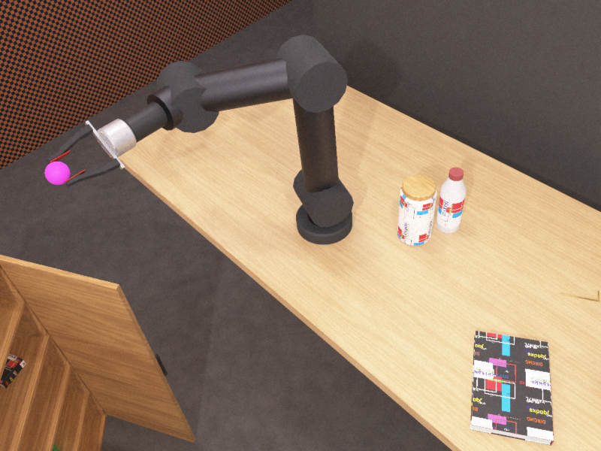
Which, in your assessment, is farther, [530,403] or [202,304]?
[202,304]

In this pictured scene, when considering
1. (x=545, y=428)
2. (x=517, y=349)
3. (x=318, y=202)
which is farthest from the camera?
(x=318, y=202)

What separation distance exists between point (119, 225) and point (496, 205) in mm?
1878

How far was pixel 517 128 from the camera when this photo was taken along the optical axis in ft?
4.940

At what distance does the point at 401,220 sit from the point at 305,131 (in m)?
0.306

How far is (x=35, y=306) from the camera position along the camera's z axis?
152.2 cm

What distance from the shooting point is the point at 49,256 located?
256.6cm

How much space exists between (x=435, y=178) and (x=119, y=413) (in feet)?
4.396

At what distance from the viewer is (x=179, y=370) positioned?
6.939 ft

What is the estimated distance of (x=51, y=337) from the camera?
1.644m

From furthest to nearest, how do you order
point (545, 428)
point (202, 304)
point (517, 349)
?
point (202, 304), point (517, 349), point (545, 428)

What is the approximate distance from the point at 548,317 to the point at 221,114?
104.6 centimetres

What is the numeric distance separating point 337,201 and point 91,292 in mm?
633

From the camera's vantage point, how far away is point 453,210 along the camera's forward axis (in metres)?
1.233

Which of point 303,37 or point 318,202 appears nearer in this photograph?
point 303,37

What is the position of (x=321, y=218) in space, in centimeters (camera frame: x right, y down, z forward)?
(4.5, -1.5, 122.7)

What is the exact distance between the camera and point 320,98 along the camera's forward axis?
1012mm

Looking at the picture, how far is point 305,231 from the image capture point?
1277 mm

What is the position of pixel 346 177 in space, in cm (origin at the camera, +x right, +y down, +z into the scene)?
(11.8, -12.2, 143.9)

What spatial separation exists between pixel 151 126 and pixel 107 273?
1.579 meters

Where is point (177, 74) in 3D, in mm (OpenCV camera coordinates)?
(-237, -292, 1089)

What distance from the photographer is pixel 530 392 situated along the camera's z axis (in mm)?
989
